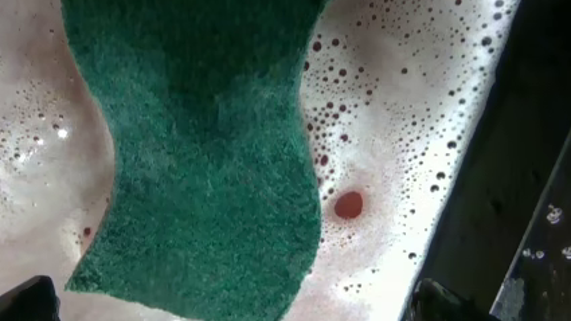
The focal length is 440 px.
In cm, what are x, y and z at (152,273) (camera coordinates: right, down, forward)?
(-3.7, 3.2, 12.0)

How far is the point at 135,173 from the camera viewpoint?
4.40 inches

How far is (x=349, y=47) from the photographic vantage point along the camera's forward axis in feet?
0.425

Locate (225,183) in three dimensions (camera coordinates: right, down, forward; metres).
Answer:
(-0.016, 0.006, 0.113)

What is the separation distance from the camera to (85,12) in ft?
0.315

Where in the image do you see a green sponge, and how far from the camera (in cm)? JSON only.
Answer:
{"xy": [203, 106], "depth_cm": 10.6}

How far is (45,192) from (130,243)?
37 mm

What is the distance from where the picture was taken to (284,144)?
0.115m

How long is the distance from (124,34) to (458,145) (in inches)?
4.21

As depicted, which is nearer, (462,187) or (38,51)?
(38,51)

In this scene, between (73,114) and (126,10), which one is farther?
(73,114)

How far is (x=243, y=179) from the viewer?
114mm

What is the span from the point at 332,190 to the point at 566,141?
0.064 m

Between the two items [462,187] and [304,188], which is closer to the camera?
[304,188]

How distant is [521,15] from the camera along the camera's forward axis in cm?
13.3

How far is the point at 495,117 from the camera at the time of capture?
139 millimetres

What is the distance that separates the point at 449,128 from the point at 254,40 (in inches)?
2.88

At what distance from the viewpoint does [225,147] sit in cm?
11.0
